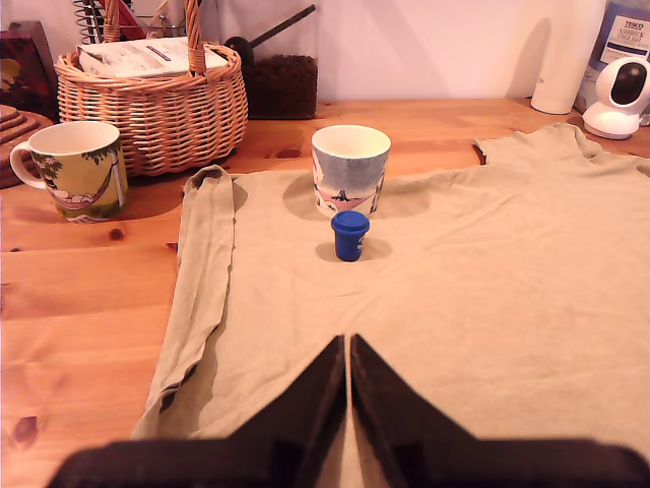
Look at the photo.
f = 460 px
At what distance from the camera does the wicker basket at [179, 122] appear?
0.506m
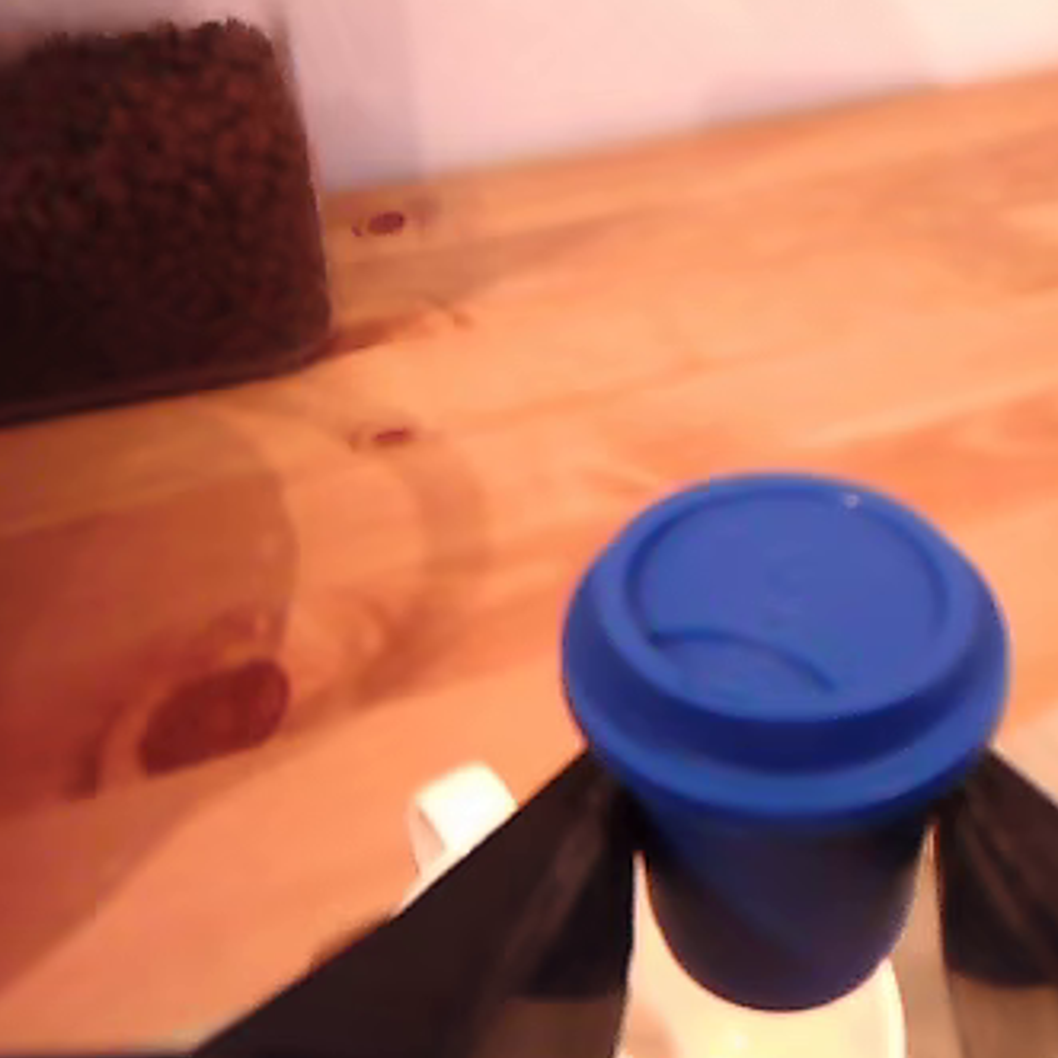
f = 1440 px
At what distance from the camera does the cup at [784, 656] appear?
0.110m
